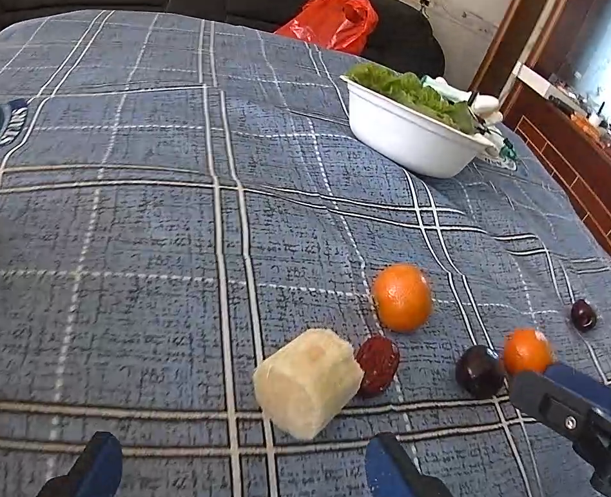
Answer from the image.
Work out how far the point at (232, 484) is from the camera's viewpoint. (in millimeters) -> 125
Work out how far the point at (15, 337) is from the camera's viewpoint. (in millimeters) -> 133
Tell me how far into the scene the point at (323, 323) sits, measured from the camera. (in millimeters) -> 198
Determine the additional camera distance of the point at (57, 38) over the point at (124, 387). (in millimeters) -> 252
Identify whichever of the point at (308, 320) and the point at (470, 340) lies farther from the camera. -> point at (470, 340)
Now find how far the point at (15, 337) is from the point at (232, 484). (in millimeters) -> 112
